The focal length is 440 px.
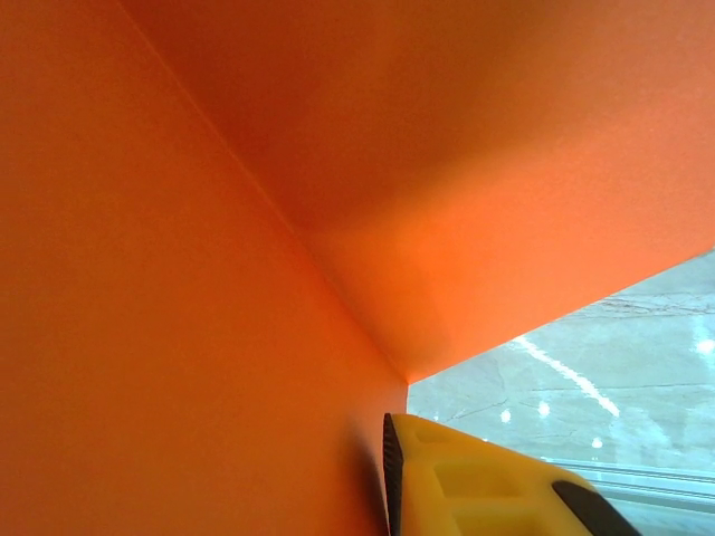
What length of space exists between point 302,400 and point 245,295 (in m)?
0.02

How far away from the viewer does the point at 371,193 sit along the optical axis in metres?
0.09

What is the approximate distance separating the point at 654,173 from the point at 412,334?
6.4 centimetres

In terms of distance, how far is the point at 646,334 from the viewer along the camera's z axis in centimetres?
12.1

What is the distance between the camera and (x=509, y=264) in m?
0.09

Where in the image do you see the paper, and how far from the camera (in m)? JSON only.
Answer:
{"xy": [201, 279], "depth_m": 0.060}

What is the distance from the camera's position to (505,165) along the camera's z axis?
3.04 inches

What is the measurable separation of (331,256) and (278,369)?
0.107ft

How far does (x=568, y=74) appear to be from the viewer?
6.4 cm

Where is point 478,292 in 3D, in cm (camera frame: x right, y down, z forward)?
(3.0, 0.5, 10.2)

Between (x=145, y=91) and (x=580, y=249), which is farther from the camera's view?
(x=580, y=249)

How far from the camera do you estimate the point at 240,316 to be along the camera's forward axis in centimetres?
6.6

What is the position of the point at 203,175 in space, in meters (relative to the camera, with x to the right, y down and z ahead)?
(-0.023, -0.015, 0.069)

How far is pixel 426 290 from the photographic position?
104mm

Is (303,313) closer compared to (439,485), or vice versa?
(439,485)

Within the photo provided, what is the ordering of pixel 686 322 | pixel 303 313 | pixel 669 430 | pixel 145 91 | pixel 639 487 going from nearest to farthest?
pixel 145 91
pixel 303 313
pixel 686 322
pixel 669 430
pixel 639 487

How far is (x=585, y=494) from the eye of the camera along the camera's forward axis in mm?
60

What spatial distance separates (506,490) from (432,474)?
0.036 ft
